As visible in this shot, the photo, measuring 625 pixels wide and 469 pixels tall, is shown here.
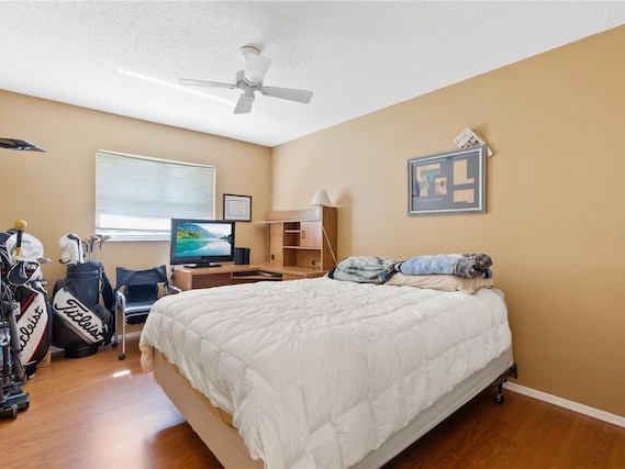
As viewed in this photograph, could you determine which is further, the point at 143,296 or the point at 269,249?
the point at 269,249

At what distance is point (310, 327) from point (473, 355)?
3.57 ft

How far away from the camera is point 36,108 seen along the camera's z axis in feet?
10.3

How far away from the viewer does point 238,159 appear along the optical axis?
4683 mm

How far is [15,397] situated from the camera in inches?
86.3

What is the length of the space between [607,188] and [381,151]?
1.90 metres

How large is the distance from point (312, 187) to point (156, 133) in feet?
6.76

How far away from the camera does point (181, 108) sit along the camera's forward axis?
3.42 m

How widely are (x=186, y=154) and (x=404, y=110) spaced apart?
9.00 feet

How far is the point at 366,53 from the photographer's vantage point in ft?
7.83

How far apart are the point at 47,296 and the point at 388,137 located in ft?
12.6

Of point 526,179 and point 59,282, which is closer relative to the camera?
point 526,179

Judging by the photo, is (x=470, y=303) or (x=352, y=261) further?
(x=352, y=261)

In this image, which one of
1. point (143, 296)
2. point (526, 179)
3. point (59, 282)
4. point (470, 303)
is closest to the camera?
point (470, 303)

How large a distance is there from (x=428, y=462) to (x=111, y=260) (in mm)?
3560

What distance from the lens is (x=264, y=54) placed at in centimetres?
241

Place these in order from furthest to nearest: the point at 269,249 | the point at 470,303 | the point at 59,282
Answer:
the point at 269,249
the point at 59,282
the point at 470,303

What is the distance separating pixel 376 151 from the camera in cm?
356

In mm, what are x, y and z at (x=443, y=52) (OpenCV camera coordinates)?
(957, -1338, 2374)

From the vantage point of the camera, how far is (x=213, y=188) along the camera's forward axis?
14.5 ft

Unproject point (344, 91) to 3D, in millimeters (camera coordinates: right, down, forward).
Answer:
(300, -1353, 3049)

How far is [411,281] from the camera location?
2490 mm

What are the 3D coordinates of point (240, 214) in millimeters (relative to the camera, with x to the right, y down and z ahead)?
(-1063, -289, 4675)
